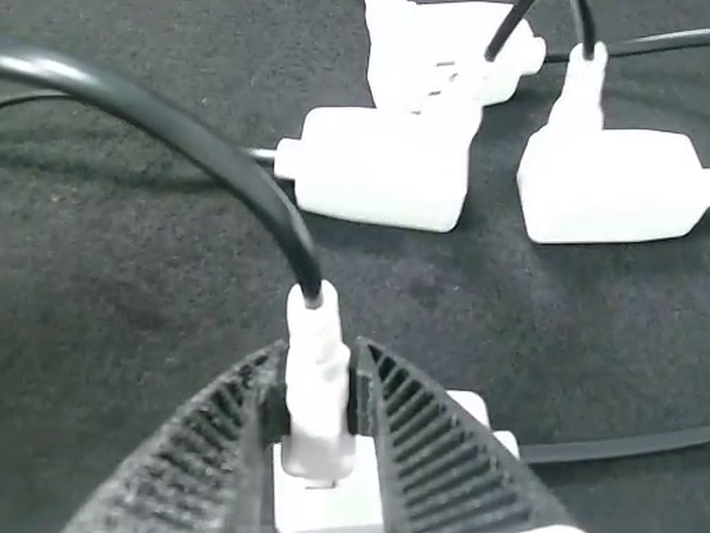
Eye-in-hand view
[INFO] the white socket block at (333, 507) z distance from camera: 14.0 cm
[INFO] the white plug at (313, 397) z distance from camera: 11.4 cm
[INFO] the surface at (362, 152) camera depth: 17.9 cm
